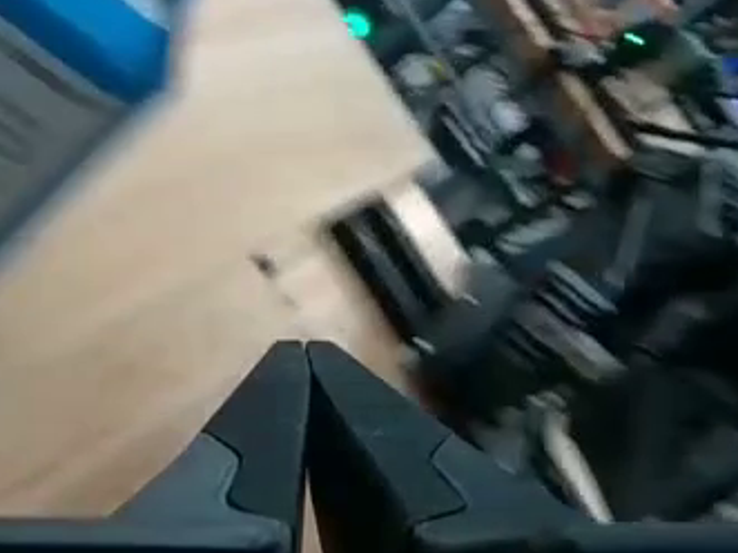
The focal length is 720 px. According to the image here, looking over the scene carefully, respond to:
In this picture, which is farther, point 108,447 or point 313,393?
point 108,447

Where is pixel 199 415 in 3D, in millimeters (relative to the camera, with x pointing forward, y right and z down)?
(405, -97, 79)

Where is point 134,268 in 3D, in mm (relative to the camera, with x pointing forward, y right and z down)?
(220, -74, -2)

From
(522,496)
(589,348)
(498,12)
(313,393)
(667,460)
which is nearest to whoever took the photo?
(522,496)

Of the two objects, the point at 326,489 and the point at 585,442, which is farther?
the point at 585,442

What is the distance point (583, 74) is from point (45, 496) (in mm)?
1476

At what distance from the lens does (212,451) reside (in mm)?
69

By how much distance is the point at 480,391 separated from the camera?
1.918ft

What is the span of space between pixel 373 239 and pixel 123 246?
398 mm

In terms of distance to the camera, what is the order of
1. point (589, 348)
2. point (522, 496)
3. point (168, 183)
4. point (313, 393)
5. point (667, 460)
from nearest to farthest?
point (522, 496), point (313, 393), point (168, 183), point (667, 460), point (589, 348)

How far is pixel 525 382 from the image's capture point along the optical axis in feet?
1.922

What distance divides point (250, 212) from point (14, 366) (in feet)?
0.497

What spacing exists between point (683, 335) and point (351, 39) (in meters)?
0.240

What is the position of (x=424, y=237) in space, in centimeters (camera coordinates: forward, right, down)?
(68.9, 4.8, -3.7)

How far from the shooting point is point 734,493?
0.358m

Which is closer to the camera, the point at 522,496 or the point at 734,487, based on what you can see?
the point at 522,496

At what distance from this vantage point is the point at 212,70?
1.000 feet

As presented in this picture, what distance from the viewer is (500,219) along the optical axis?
2.650m

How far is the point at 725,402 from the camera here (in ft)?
1.220

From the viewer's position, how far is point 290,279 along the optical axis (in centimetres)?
52.8

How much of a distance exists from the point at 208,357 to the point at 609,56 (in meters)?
1.412

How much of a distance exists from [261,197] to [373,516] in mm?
225

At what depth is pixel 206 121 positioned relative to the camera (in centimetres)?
28.3
